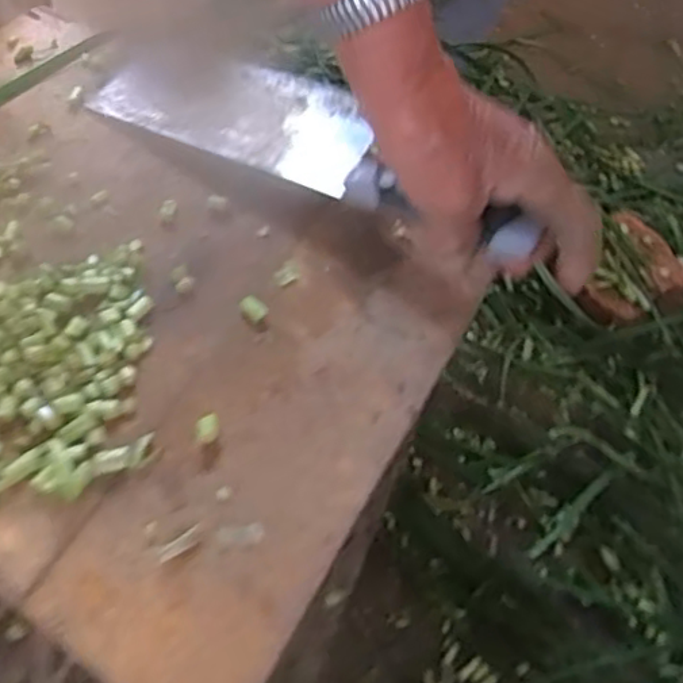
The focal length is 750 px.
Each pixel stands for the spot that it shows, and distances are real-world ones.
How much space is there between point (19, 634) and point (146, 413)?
98mm

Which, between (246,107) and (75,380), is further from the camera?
(246,107)

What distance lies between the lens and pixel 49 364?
35.1cm

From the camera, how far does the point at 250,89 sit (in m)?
0.45

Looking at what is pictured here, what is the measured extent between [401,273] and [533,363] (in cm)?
35.6

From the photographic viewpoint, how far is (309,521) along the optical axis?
0.34m

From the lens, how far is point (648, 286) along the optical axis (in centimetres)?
73.0

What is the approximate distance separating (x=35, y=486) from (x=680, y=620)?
1.661 ft

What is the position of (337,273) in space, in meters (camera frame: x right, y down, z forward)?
(-0.003, -0.038, 0.405)

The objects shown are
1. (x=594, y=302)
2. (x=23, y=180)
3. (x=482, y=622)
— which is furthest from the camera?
(x=594, y=302)

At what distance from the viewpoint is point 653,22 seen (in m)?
1.04

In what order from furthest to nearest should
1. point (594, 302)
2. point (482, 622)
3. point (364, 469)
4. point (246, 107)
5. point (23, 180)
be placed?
point (594, 302) → point (482, 622) → point (246, 107) → point (23, 180) → point (364, 469)

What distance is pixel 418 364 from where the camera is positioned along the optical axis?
38.2cm

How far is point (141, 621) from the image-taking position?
311 mm

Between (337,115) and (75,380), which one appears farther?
(337,115)

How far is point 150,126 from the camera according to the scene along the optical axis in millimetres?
432

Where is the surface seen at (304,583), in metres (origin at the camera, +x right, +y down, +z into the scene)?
(-0.016, 0.092, 0.325)

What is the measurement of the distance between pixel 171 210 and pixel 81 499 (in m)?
0.16

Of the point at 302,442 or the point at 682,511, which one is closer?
the point at 302,442

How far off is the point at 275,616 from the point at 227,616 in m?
0.02

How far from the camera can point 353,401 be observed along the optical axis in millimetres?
369

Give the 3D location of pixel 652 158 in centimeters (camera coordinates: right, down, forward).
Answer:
(37.1, -22.5, 91.8)

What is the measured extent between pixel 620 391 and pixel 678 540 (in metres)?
0.13
